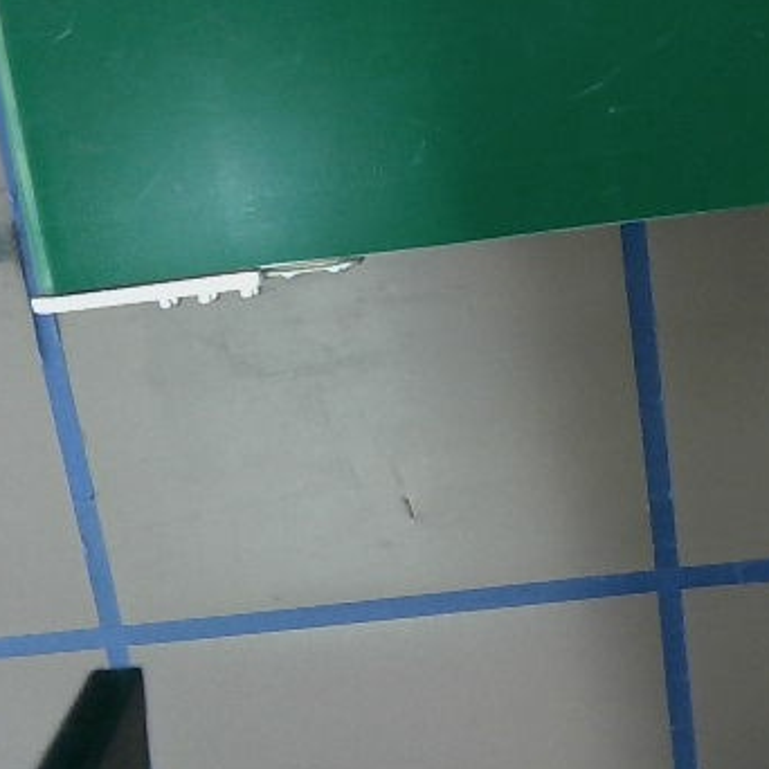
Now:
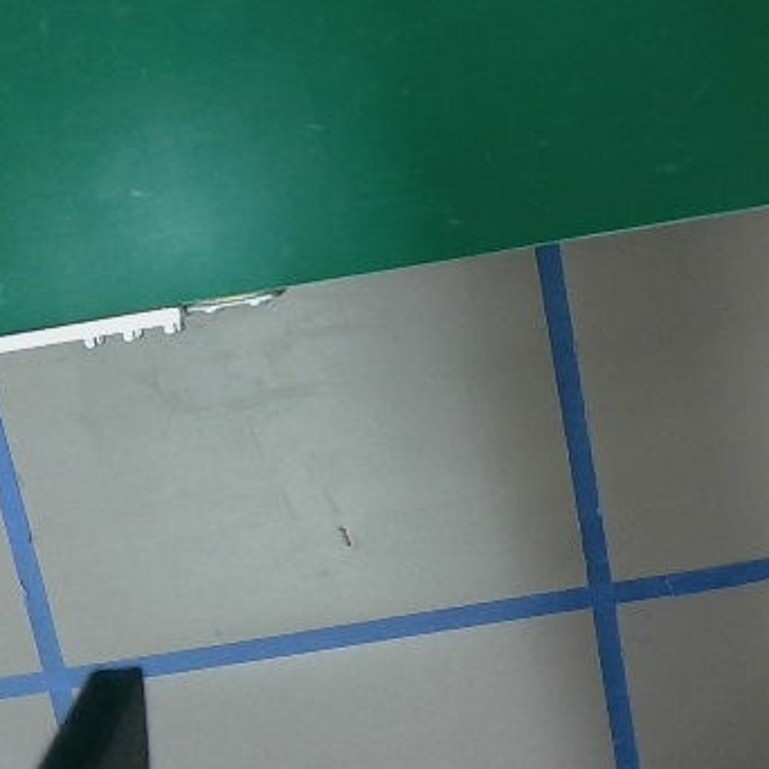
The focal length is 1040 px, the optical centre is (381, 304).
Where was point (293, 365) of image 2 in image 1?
[364, 333]
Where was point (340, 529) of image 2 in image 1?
[404, 501]
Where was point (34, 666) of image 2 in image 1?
[92, 622]
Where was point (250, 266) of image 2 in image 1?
[323, 234]
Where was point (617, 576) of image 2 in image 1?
[685, 561]
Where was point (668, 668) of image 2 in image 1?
[733, 657]
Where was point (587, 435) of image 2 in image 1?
[663, 417]
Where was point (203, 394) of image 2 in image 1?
[272, 359]
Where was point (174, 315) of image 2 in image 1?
[251, 280]
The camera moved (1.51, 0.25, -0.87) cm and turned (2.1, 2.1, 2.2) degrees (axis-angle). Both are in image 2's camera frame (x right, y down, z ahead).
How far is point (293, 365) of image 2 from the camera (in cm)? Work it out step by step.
Match in image 1: (364, 333)
Lens distortion: small
With the camera's turn undone = (364, 333) rotated by (-2.1, -2.1, -2.2) degrees = (328, 373)
Disparity in x = 328 - 293 = 35 px
Pixels from centre = 328 - 381 = -53 px
Depth = (focal length × move right - pixels from centre × move ahead) / disparity = (1040 × 1.51 - (-53) × (-0.87)) / 35 = (1570.4 - 46.11) / 35 = 1524.29 / 35 = 43.6 cm
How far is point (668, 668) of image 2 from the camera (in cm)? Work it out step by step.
Match in image 1: (733, 657)
Lens distortion: small
With the camera's turn undone = (733, 657) rotated by (-2.1, -2.1, -2.2) degrees = (709, 682)
Disparity in x = 709 - 668 = 41 px
Pixels from centre = 709 - 381 = 328 px
Depth = (focal length × move right - pixels from centre × move ahead) / disparity = (1040 × 1.51 - 328 × (-0.87)) / 41 = (1570.4 - (-285.36)) / 41 = 1855.76 / 41 = 45.3 cm
